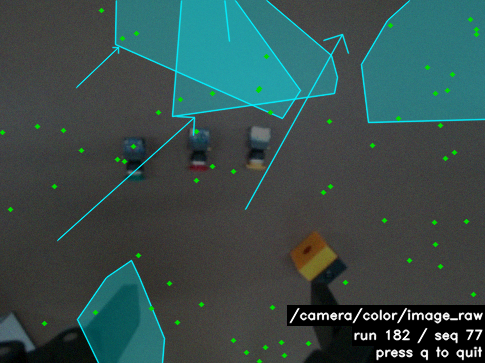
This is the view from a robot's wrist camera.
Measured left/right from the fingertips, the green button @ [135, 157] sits 180 millimetres left.
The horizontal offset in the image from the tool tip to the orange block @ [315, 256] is 146 millimetres right.
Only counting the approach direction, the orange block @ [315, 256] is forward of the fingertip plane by 365 millimetres.
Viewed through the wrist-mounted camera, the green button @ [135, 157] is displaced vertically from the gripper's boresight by 62 millimetres up.
